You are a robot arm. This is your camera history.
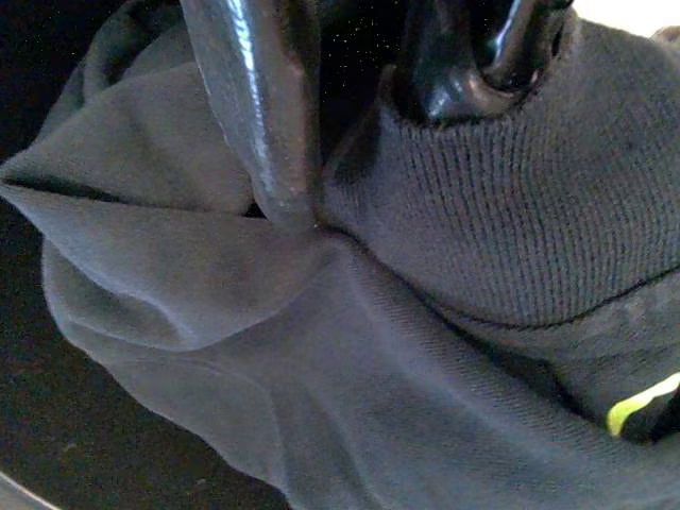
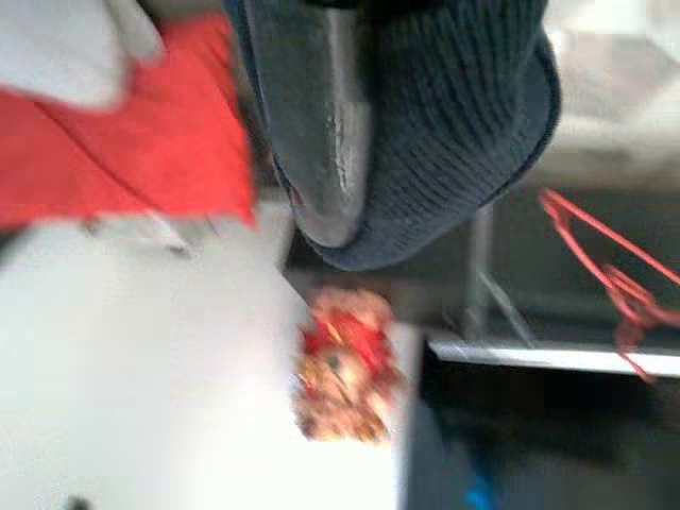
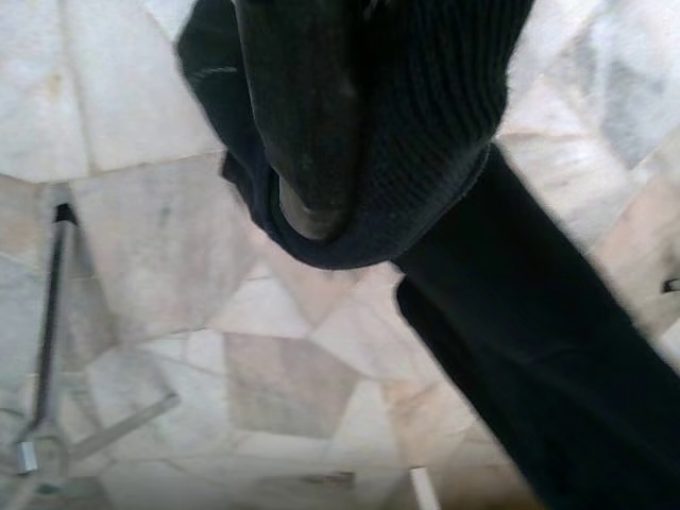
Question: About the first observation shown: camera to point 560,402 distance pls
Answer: 87 mm

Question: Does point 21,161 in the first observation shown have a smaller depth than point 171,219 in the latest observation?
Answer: Yes

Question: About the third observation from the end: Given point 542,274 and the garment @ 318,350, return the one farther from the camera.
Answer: The garment @ 318,350

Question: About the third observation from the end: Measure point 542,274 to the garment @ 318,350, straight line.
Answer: 76 mm

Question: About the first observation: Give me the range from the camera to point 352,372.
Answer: 120 mm

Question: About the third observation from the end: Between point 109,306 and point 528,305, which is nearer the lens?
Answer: Point 528,305

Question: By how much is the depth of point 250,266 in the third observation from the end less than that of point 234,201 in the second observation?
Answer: 740 mm

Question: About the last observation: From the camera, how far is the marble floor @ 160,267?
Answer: 755 mm

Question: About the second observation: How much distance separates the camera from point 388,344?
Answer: 1182 mm

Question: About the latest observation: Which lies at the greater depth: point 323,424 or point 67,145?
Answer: Point 323,424

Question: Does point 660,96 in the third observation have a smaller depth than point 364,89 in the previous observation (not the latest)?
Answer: No

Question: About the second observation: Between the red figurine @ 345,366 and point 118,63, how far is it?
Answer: 817 mm

